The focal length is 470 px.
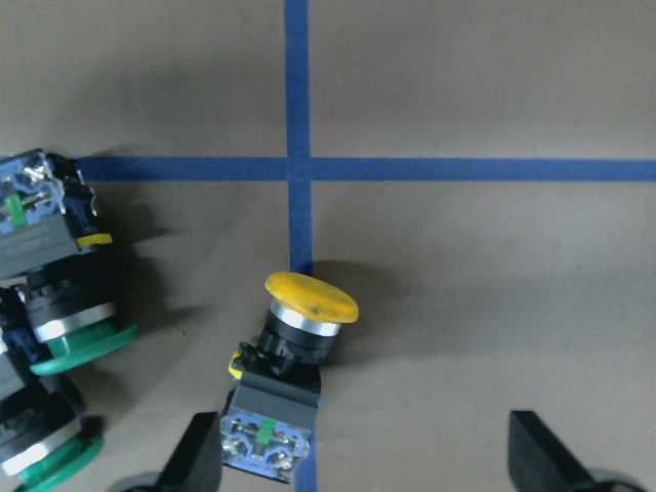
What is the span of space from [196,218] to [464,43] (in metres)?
0.137

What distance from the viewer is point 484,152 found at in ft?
0.684

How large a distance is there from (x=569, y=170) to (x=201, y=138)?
16.2 cm

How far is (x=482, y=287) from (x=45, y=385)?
0.626 feet

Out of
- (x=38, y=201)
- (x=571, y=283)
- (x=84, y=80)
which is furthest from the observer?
(x=571, y=283)

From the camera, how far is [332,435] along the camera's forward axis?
8.50 inches

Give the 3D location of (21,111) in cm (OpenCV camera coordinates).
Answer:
(-12.7, -5.5, 19.2)

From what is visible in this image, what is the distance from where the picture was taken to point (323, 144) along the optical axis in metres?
0.202

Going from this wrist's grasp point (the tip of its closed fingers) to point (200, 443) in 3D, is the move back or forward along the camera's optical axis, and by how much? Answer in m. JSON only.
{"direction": "back", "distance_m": 0.036}

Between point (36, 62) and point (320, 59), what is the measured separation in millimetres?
115

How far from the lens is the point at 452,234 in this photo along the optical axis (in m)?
0.211

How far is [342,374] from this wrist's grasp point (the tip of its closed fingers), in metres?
0.054

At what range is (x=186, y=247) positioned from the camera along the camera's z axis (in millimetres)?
202

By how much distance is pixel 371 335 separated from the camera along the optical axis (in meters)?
0.213

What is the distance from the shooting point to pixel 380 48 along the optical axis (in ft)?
0.659

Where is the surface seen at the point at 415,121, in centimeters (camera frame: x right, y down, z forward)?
(3.6, -5.4, 20.5)

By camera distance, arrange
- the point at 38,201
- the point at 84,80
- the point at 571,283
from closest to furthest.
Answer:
the point at 38,201
the point at 84,80
the point at 571,283

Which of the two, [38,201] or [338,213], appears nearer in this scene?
[38,201]

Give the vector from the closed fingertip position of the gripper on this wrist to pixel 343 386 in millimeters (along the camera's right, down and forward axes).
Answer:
(-7, 5, 54)

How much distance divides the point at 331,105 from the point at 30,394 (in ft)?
0.549

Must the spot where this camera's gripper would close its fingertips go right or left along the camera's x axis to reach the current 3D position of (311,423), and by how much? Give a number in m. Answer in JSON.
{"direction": "left", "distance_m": 0.020}

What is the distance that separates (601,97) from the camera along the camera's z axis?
0.691 feet

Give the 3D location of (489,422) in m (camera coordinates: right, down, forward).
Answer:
(0.073, 0.083, 0.221)

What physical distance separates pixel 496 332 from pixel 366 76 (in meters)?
0.128

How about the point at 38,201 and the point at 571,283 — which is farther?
the point at 571,283

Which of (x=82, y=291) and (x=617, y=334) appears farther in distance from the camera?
(x=617, y=334)

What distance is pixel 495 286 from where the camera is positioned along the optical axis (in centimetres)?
21.5
